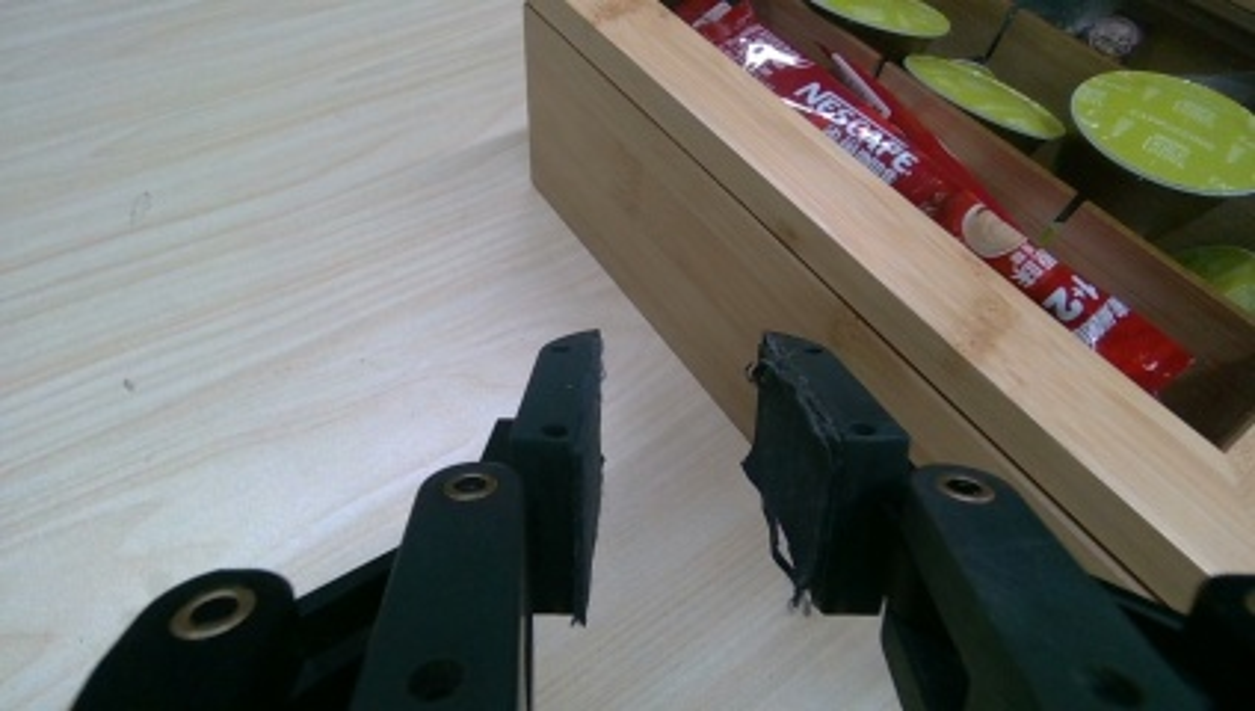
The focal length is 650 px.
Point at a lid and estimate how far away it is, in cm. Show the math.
Location: (960, 81)
Endpoints: (920, 56), (1055, 137)
Size in pixels = √((1055 − 920)² + (137 − 56)²) = 157 px
Physical size ≈ 4.7 cm
Depth = focal length × physical size / size in pixels = 650 × 4.7 / 157 = 19.5 cm
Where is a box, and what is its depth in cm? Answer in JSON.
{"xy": [744, 229], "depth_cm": 15.8}
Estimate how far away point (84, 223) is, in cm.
23.3
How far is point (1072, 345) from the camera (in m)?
0.122
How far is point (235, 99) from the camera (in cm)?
27.7
